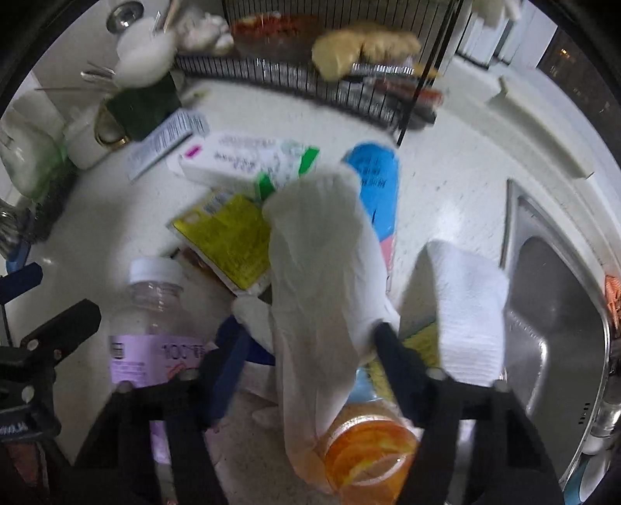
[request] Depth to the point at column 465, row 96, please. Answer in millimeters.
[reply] 207 millimeters
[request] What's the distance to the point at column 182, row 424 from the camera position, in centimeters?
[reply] 5.0 centimeters
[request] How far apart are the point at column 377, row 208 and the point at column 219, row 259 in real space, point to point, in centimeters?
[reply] 10.8 centimeters
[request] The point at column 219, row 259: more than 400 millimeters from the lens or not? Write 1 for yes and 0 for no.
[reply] 0
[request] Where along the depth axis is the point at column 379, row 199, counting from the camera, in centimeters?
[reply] 14.5 centimeters
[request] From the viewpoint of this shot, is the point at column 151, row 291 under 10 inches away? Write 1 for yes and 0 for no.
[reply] 1
